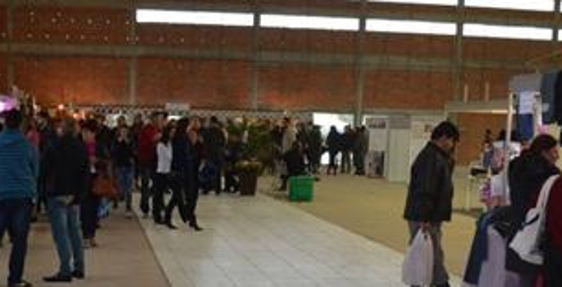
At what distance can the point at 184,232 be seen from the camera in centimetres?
1010

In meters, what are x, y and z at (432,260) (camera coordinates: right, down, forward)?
(1.12, 0.88, 5.96)

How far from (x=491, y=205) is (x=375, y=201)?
7589 millimetres

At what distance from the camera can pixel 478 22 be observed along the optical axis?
26076mm

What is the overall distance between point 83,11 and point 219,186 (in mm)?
9960

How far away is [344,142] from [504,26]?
7.01m

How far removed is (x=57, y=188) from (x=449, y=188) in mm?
3290

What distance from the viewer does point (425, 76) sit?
25.9 meters

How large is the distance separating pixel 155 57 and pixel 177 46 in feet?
2.45

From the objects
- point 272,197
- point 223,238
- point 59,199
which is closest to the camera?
point 59,199

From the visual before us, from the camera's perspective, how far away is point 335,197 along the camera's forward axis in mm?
15800

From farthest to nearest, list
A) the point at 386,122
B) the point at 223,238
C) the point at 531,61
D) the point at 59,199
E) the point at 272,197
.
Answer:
1. the point at 531,61
2. the point at 386,122
3. the point at 272,197
4. the point at 223,238
5. the point at 59,199

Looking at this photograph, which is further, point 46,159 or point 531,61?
point 531,61

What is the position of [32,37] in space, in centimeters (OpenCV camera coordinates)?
(-738, -315, 2278)

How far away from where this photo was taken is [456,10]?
2581cm

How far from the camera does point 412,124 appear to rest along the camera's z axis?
2021 cm

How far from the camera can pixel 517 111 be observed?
8265 mm

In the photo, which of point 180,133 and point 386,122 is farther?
point 386,122

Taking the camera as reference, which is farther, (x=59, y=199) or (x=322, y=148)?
(x=322, y=148)

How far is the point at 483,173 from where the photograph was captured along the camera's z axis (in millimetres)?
14307

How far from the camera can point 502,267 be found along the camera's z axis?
6.46 metres

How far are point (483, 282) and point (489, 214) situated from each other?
57 cm

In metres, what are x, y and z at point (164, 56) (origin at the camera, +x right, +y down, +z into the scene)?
(-3.55, -2.64, 23.64)
